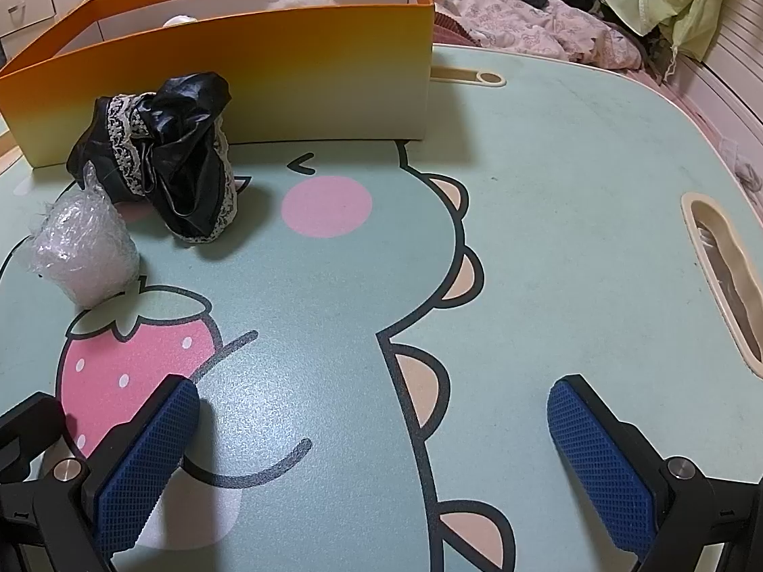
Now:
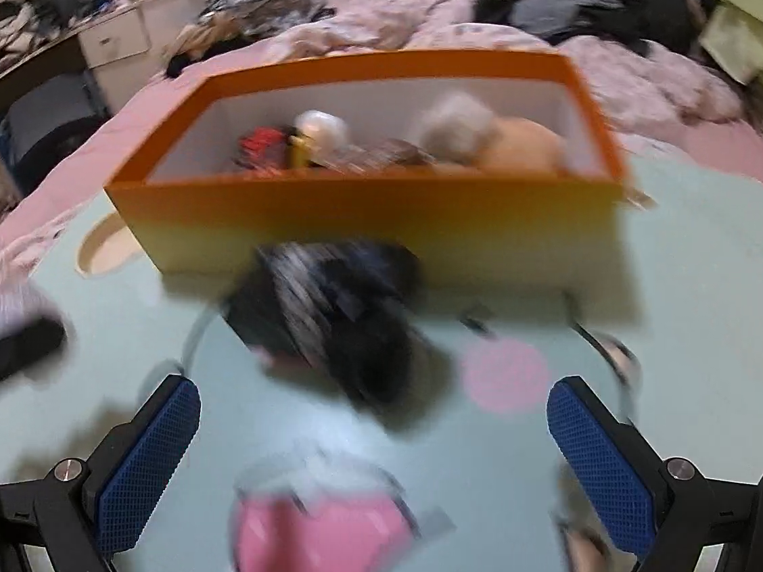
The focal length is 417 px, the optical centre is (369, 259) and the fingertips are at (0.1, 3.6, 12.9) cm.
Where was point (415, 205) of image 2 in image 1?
[238, 49]
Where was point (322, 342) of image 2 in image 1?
[138, 165]
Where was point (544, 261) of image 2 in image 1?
[364, 99]
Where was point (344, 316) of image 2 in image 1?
[159, 140]
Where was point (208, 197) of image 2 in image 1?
[66, 73]
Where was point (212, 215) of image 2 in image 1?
[70, 92]
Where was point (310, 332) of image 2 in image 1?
[129, 157]
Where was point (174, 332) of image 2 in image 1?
[37, 212]
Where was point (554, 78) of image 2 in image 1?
out of view
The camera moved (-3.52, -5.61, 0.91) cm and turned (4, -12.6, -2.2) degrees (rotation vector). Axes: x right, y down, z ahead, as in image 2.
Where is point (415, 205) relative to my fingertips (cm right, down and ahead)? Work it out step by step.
In image 1: (238, 49)
Lens distortion: too large to triangulate
Depth ~ 15.1 cm
Right of the camera = (x - centre x) * depth / focal length = (415 - 369) * 15.1 / 417 = 1.7 cm
Down from the camera = (y - centre y) * depth / focal length = (205 - 259) * 15.1 / 417 = -2.0 cm
From the fingertips = (right, down, depth) - fingertips = (1.7, -2.0, 15.1) - (0.1, 3.6, 12.9) = (1.6, -5.6, 2.2) cm
Between the fingers? no
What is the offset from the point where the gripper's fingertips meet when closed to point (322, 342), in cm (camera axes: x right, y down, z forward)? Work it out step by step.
In image 1: (138, 165)
Lens distortion: too large to triangulate
Depth ~ 13.9 cm
Right of the camera = (x - centre x) * depth / focal length = (322 - 369) * 13.9 / 417 = -1.6 cm
Down from the camera = (y - centre y) * depth / focal length = (342 - 259) * 13.9 / 417 = 2.8 cm
From the fingertips = (right, down, depth) - fingertips = (-1.6, 2.8, 13.9) - (0.1, 3.6, 12.9) = (-1.7, -0.8, 1.0) cm
Between the fingers? maybe
